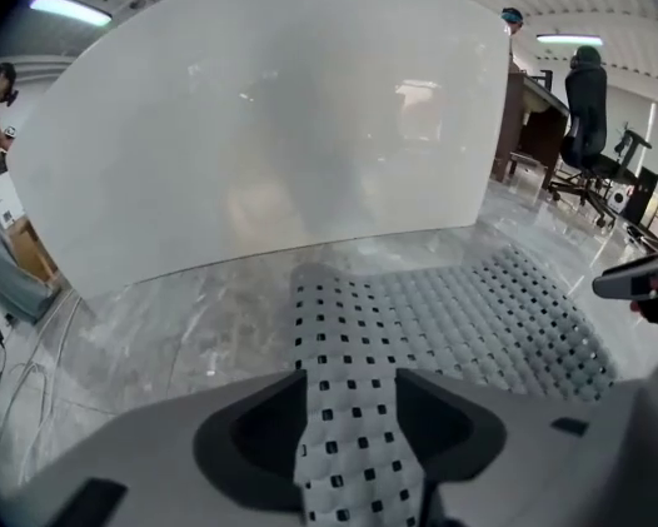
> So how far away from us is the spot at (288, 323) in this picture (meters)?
0.276 m
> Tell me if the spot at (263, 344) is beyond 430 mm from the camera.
nope
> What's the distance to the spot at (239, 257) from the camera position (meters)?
0.428 m
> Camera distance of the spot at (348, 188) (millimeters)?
371 mm
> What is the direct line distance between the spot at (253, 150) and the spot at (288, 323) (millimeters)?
299 mm
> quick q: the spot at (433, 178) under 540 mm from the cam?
yep
